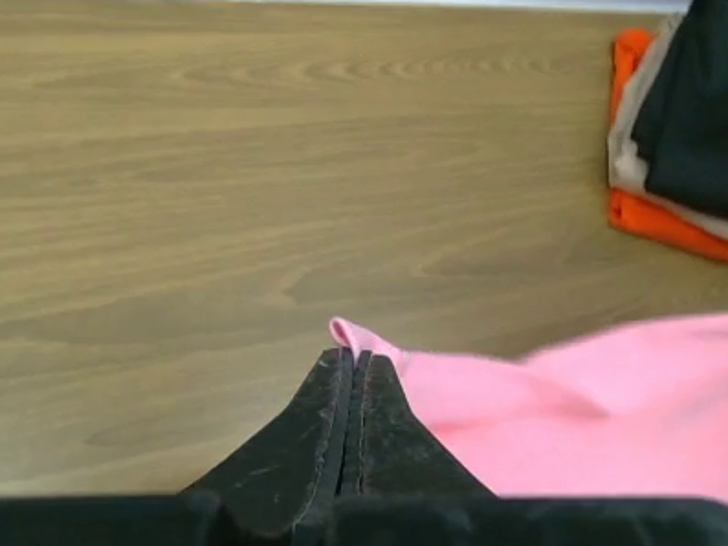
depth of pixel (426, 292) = 0.534 meters.
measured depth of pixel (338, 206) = 0.531 meters.
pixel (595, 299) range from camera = 0.588 meters.
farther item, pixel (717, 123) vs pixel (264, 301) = Pixel (717, 123).
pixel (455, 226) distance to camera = 0.562 meters.
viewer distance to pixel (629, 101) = 0.634 meters.
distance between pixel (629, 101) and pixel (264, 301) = 0.378 meters.
